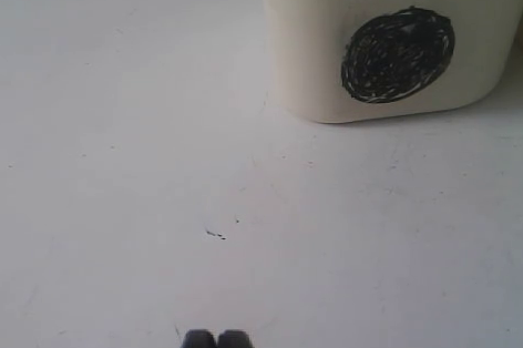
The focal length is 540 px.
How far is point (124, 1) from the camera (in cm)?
60.1
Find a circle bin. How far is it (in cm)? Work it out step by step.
Pixel: (418, 50)
Opposite edges: (273, 53), (509, 53)
Apparent span = 509 − 273 = 236 px
Physical span ≈ 14.7 cm
Distance = focal length × physical span ÷ apparent span = 540 × 14.7 ÷ 236 = 33.6 cm
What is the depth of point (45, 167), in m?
0.401
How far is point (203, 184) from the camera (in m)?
0.362
